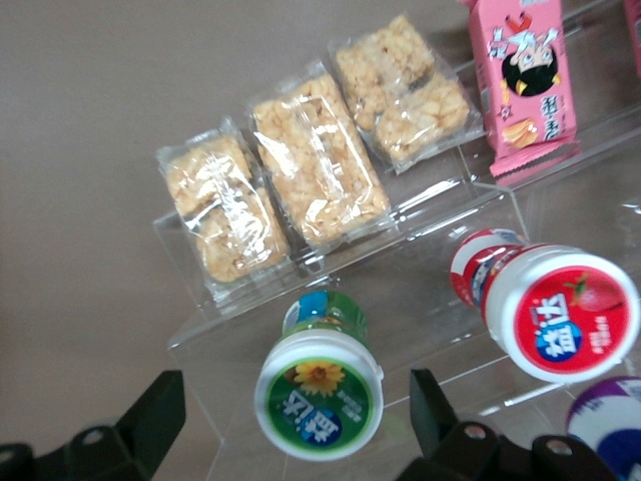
Q: Answer false or true: in the wrist camera view, the gripper is to the left of the red-lidded bottle seen at 561,321.
A: true
Q: If the items were numbered upward starting from the bottom of the picture, which of the red-lidded bottle seen at 561,321 or the lid gets the larger number?
A: the red-lidded bottle
Q: Panning which way, left or right, would carry the red-lidded bottle seen at 561,321 out of view before it ever reaches the centre?
A: left
